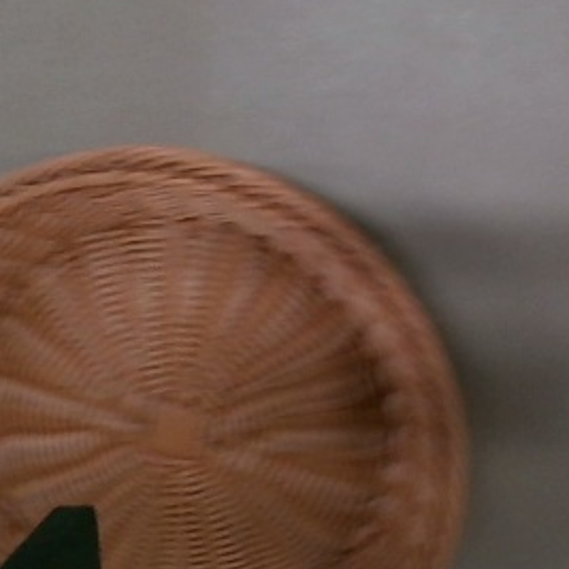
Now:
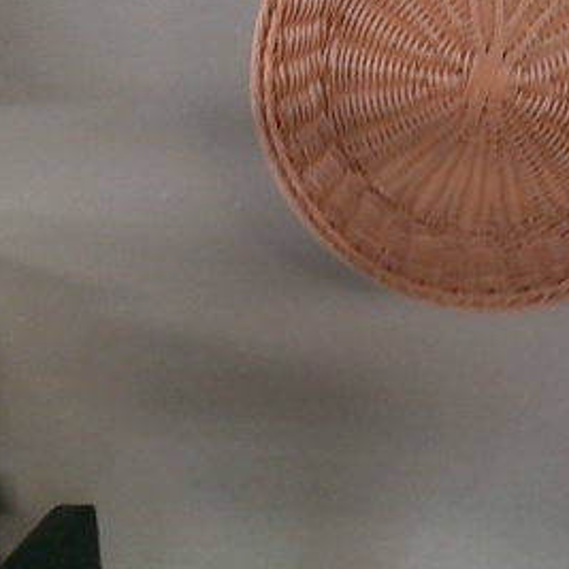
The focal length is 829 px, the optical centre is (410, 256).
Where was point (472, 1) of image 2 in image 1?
[156, 335]
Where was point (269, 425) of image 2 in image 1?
out of view
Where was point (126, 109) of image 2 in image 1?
out of view
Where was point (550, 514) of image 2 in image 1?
out of view
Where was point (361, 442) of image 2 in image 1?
out of view
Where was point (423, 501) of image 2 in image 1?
out of view
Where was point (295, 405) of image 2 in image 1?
out of view
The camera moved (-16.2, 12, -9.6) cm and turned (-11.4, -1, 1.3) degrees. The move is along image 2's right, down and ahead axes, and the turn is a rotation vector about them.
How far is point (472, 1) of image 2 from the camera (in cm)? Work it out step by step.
In image 1: (156, 335)
Lens distortion: small
Corrected for the turn = (156, 335) rotated by (11.4, 1, -1.3) degrees = (172, 175)
Disparity in x = 172 − 472 = -300 px
Pixels from centre = 172 − 410 = -238 px
Depth = (focal length × move right − pixels from centre × move ahead) ÷ disparity = (829 × (-16.2) − (-238) × (-9.6)) ÷ (-300) = (-13429.8 − 2284.8) ÷ (-300) = -15714.6 ÷ (-300) = 52.4 cm
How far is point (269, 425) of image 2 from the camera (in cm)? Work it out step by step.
In image 1: out of view, so can't triangulate
Depth ≈ 66.0 cm
